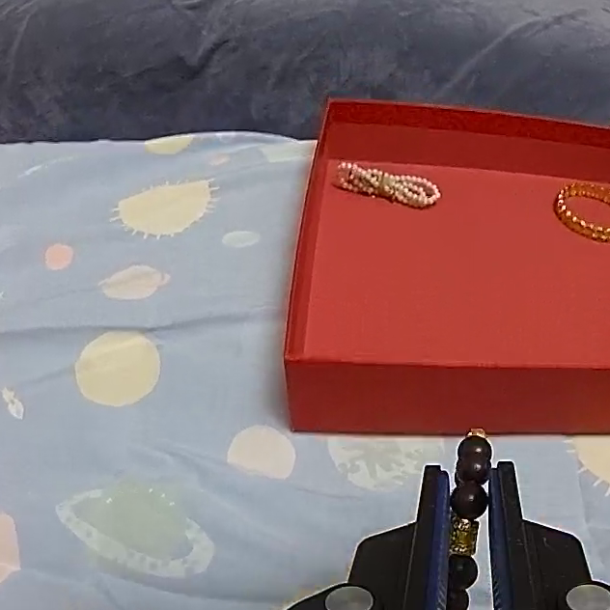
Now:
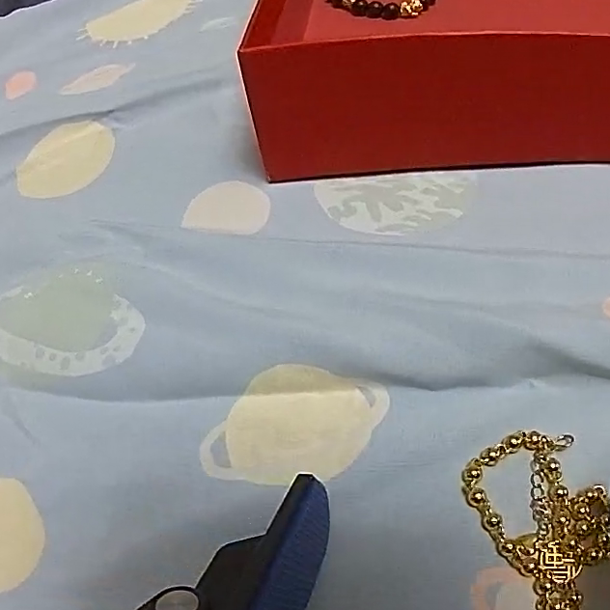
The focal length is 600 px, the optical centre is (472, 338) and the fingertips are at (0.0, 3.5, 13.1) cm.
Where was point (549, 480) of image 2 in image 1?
out of view
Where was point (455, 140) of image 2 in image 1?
[433, 417]
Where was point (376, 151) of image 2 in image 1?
[374, 418]
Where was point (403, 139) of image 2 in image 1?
[396, 413]
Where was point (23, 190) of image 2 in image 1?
[83, 390]
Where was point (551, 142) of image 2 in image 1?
[504, 421]
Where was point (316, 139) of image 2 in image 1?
[333, 413]
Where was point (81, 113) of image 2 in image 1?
[127, 324]
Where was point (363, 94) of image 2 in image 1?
[372, 392]
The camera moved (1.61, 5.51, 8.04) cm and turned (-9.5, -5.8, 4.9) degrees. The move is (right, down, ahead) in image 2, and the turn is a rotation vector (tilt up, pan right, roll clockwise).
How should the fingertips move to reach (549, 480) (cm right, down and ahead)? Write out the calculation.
Same point in image 1: out of view, so can't triangulate
Depth ~ 13.2 cm
Right of the camera = (x - centre x) * depth / focal length = (549 - 472) * 13.2 / 600 = 1.7 cm
Down from the camera = (y - centre y) * depth / focal length = (480 - 338) * 13.2 / 600 = 3.1 cm
From the fingertips = (right, down, depth) - fingertips = (1.7, 3.1, 13.2) - (0.0, 3.5, 13.1) = (1.7, -0.4, 0.1) cm
Between the fingers? yes
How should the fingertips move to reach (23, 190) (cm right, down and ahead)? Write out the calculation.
Same point in image 1: (83, 390)
Lens distortion: too large to triangulate
Depth ~ 17.9 cm
Right of the camera ~ -17.4 cm
Down from the camera ~ -5.7 cm
From the fingertips = (right, down, depth) - fingertips = (-17.4, -5.7, 17.9) - (0.0, 3.5, 13.1) = (-17.4, -9.2, 4.8) cm
Between the fingers? no
